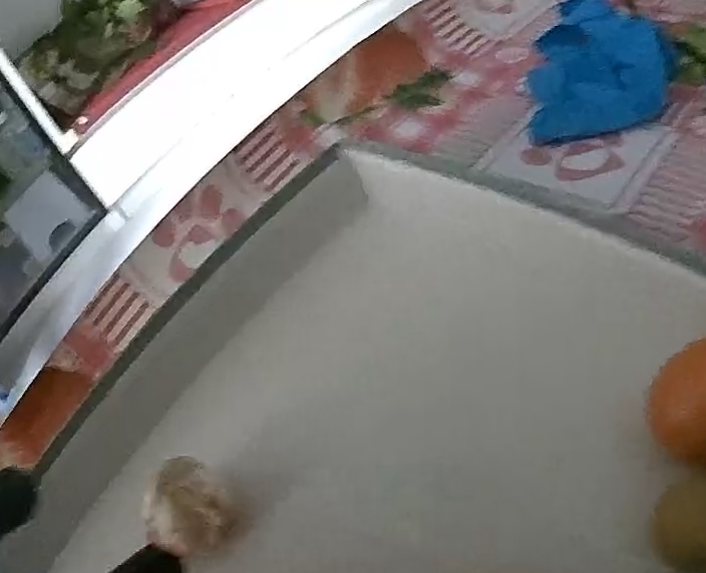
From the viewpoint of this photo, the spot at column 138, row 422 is 23.3 cm away.
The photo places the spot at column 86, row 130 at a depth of 136.6 cm.
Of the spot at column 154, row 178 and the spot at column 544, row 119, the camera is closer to the spot at column 544, row 119.
